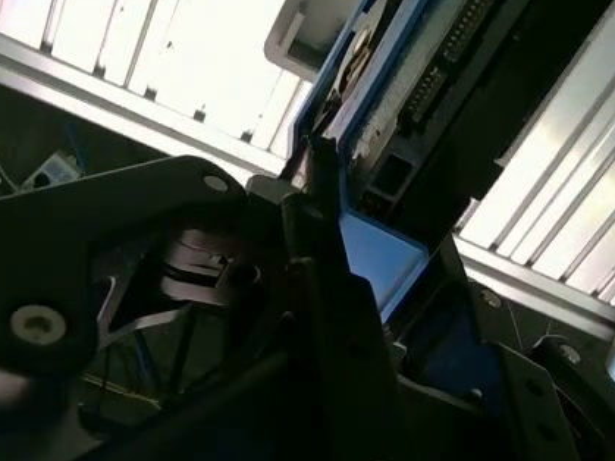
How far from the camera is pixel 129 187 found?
97mm

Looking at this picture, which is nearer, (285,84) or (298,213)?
(298,213)

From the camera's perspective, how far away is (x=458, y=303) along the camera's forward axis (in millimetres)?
121

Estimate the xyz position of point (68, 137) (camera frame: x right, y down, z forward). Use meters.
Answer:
(-0.543, -0.212, 1.347)

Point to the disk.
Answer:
(361,46)

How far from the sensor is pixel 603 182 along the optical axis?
485 millimetres

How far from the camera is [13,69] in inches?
17.44

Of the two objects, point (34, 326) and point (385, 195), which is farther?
point (385, 195)

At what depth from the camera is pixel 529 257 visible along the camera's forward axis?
52.2 centimetres

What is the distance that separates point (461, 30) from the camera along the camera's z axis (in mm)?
104

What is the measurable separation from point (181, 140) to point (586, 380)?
1.341ft

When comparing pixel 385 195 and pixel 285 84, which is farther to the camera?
pixel 285 84

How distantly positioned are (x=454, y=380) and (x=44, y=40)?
427 mm

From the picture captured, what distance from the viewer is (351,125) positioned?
0.141m

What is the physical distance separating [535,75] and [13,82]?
43.9 cm

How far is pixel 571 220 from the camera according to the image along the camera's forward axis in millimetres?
503

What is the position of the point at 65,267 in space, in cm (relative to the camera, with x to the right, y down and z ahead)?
(-3.1, 0.5, 7.6)

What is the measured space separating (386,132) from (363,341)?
0.048 m
